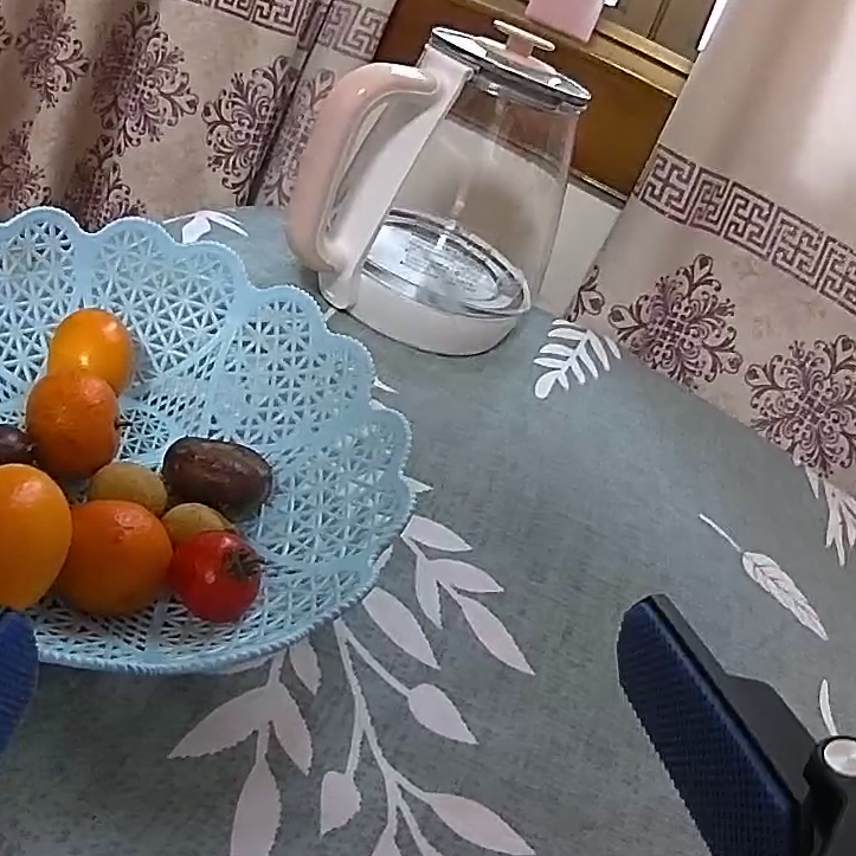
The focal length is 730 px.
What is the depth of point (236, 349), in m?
0.320
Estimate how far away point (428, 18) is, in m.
0.599
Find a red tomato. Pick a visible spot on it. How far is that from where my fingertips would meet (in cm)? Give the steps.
Where the fingertips would meet: pixel (334, 599), depth: about 12.9 cm
Red tomato: pixel (212, 571), depth: about 21.2 cm
Forward = object depth - fingertip depth = 21.2 - 12.9 = 8.3 cm
Right of the fingertips: about -3.6 cm
Down from the fingertips: about 1.5 cm
Total distance = sqrt(forward^2 + right^2 + down^2) = sqrt(8.3^2 + (-3.6)^2 + 1.5^2) = 9.2 cm
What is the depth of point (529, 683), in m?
0.261
